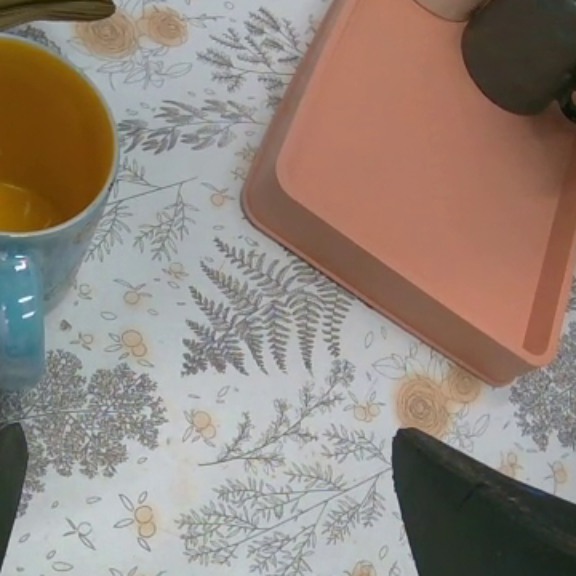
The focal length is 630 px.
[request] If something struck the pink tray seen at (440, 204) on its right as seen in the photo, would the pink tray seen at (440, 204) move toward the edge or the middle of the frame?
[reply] The middle
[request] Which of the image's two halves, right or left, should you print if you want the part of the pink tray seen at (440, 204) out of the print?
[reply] Left
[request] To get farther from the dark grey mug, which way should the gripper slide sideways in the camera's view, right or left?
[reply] Left
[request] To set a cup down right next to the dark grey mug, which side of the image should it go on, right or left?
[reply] Right
